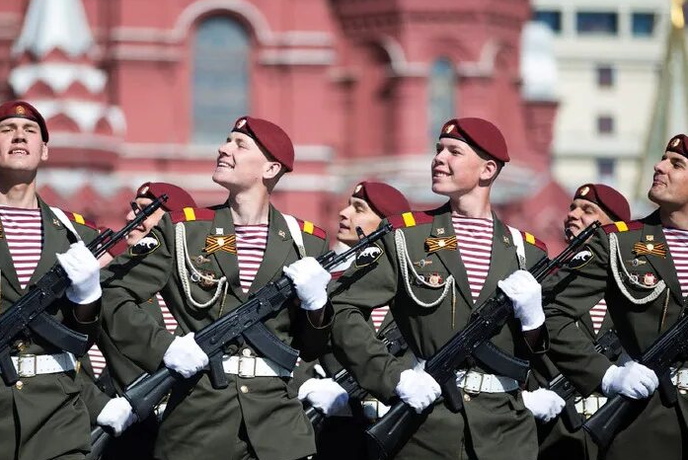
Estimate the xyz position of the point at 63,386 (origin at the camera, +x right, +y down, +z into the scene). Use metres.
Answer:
(-1.19, 0.66, 15.62)

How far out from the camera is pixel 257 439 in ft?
51.4

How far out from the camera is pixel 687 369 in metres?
16.7

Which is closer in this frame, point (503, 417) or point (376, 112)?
point (503, 417)

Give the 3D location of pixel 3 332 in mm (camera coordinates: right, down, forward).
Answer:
(-1426, 428, 15395)

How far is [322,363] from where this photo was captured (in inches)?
790

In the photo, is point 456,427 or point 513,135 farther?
point 513,135

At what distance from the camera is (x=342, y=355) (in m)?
16.2

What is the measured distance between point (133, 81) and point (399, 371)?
49.9 metres

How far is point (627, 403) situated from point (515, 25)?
53.1 meters

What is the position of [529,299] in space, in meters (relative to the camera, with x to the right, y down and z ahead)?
(0.80, 0.30, 15.93)

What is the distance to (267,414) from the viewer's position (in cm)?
1584

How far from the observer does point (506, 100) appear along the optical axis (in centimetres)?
6946

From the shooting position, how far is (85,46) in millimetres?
63009

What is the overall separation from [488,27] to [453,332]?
51.8 meters

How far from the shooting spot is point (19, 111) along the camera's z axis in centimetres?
1631

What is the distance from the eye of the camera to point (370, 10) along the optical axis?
68305mm

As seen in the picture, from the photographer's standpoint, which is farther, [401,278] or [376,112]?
[376,112]

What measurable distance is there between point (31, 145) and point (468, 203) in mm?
2116

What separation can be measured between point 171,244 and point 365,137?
52.7 metres

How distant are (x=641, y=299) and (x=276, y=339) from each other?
6.12 ft
